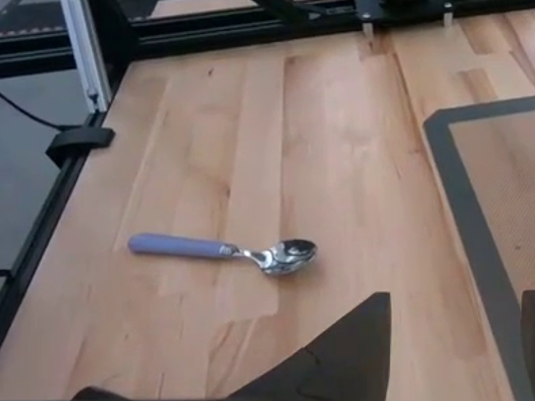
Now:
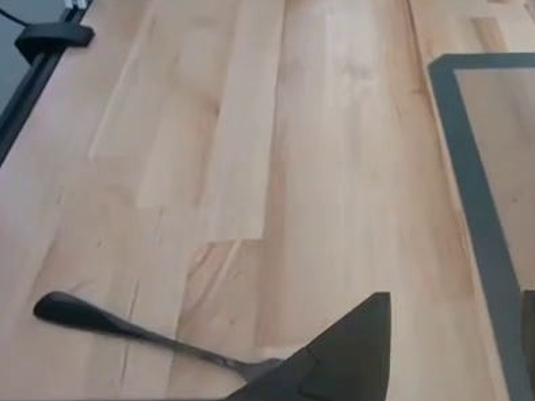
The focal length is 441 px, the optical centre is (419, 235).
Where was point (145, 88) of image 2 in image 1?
[161, 179]
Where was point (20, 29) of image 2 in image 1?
[52, 137]
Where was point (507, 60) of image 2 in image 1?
[498, 108]
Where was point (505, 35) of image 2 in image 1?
[494, 84]
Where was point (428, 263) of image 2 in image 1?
[439, 321]
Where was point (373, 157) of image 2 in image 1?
[377, 220]
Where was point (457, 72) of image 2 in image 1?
[451, 126]
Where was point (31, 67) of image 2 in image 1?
[61, 171]
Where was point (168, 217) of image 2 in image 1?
[188, 301]
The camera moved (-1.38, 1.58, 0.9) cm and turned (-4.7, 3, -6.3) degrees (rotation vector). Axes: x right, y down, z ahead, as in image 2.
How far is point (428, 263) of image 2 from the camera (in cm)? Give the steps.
Same point in image 1: (439, 321)
Lens distortion: small
With the camera's turn undone = (439, 321) rotated by (4.7, -3, 6.3) degrees = (408, 284)
Parallax in y = 284 - 263 = 21 px
Pixels from centre = 284 - 235 = 49 px
Depth = (focal length * move down - pixels from centre * move ahead) / parallax = (441 * 1.58 - 49 * 0.9) / 21 = (696.78 - 44.1) / 21 = 652.68 / 21 = 31.1 cm
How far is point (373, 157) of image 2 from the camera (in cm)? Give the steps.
Same point in image 1: (377, 220)
Lens distortion: small
With the camera's turn undone = (377, 220) rotated by (4.7, -3, 6.3) degrees = (357, 178)
Parallax in y = 178 - 157 = 21 px
Pixels from centre = 178 - 235 = -57 px
Depth = (focal length * move down - pixels from centre * move ahead) / parallax = (441 * 1.58 - (-57) * 0.9) / 21 = (696.78 - (-51.3)) / 21 = 748.08 / 21 = 35.6 cm
